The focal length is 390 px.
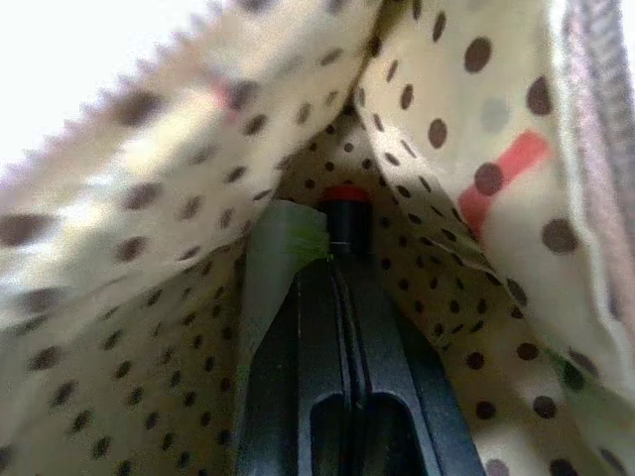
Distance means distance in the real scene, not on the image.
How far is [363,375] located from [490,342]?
43 millimetres

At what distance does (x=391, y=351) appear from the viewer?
64mm

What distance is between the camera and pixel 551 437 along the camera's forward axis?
0.233 feet

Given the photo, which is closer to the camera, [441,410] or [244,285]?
[441,410]

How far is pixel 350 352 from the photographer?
2.51 inches

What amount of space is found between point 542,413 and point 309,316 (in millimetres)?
49

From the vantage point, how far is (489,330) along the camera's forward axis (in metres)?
0.090

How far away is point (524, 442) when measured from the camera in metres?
0.074

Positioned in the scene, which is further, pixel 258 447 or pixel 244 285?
pixel 244 285

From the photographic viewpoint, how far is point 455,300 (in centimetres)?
10.5

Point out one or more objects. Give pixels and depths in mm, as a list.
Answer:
- marker (343, 212): 117 mm

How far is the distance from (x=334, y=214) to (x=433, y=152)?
0.049 metres

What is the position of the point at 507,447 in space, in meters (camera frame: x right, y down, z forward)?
(0.038, 0.041, 0.075)

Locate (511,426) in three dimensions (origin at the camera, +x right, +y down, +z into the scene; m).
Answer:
(0.040, 0.038, 0.077)

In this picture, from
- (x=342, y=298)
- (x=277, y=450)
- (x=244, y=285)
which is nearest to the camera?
(x=277, y=450)

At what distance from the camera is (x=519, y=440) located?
0.075 meters

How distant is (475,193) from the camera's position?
64 millimetres
